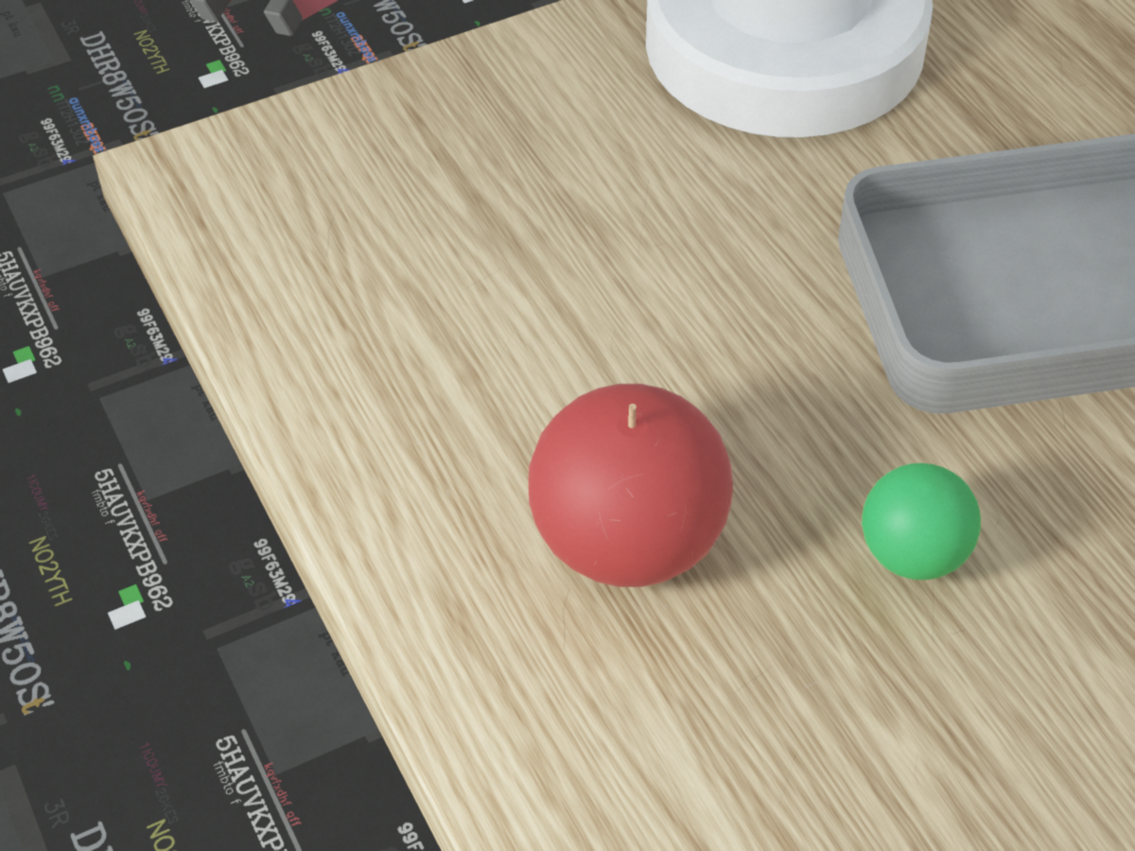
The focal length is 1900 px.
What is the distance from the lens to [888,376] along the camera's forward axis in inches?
30.18

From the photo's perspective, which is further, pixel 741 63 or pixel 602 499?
pixel 741 63

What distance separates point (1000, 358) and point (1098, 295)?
0.081 metres

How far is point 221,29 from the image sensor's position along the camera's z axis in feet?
7.587

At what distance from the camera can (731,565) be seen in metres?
0.711

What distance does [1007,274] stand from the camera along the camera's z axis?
800 mm

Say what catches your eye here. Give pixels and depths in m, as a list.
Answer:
- ball (921, 521): 0.675 m

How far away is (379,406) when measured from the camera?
0.761 meters

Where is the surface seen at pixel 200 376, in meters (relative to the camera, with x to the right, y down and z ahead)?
(-0.153, -0.020, 0.795)

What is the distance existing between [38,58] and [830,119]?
1.647m

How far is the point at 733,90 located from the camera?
84.1cm

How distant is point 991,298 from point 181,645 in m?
1.129

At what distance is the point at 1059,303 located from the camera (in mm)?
789

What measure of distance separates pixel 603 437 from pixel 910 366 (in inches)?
5.84

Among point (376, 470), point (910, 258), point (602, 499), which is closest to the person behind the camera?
point (602, 499)

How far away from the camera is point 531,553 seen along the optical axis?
71.5 centimetres

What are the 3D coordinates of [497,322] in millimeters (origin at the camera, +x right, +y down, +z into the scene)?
(-29, -43, 789)

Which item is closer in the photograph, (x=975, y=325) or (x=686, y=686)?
(x=686, y=686)
